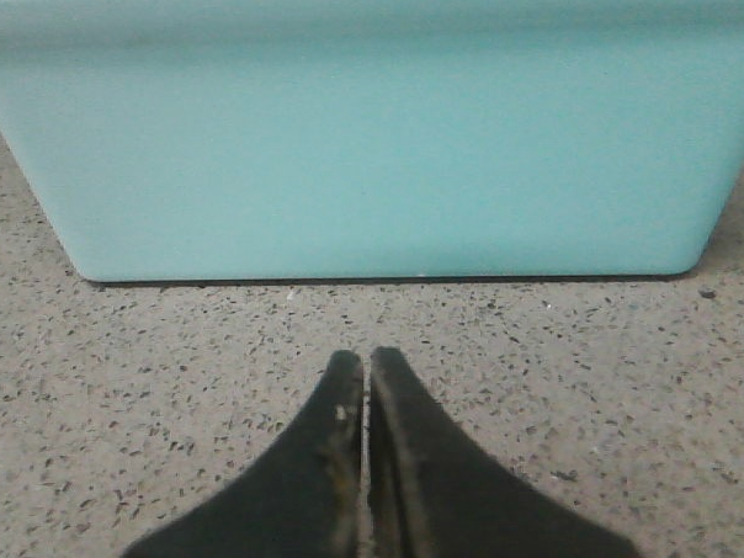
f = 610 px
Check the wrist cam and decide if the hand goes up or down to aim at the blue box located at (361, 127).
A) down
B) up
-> B
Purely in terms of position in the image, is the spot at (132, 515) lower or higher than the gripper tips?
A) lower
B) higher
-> A
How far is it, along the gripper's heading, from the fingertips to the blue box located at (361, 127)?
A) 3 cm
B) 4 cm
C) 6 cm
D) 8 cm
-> D
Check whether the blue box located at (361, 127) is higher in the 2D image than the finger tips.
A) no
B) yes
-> B
